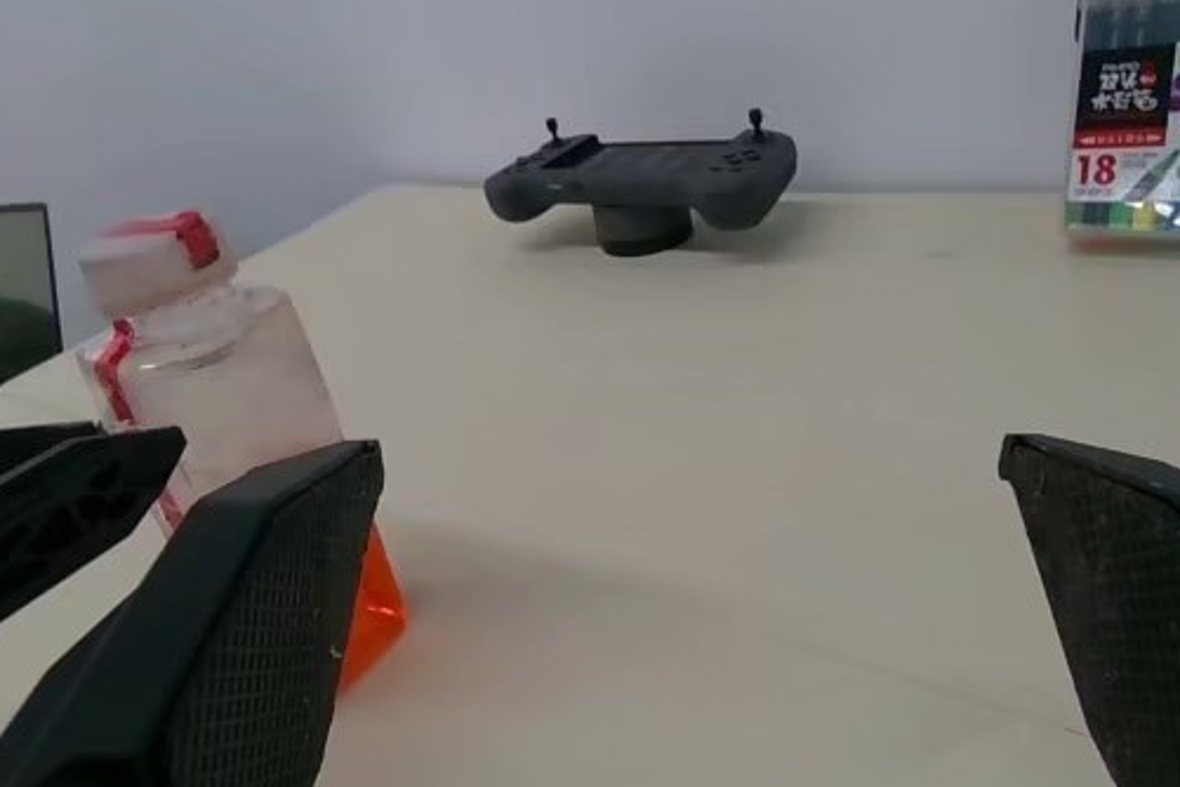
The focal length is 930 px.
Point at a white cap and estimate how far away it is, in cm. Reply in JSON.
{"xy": [149, 262], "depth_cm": 23.4}
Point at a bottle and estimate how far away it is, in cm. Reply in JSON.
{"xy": [206, 352], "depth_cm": 24.1}
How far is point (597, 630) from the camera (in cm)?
30.4
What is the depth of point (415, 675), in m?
0.303
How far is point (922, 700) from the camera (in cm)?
25.3
